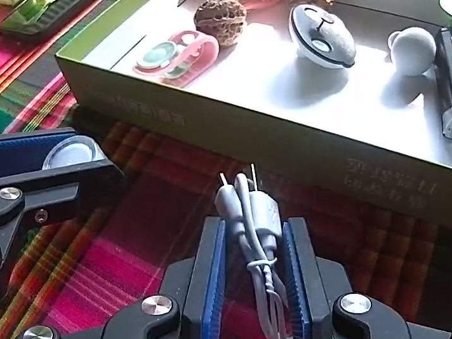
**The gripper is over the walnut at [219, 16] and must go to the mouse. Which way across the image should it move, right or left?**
right

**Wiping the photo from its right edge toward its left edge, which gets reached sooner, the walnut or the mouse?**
the mouse

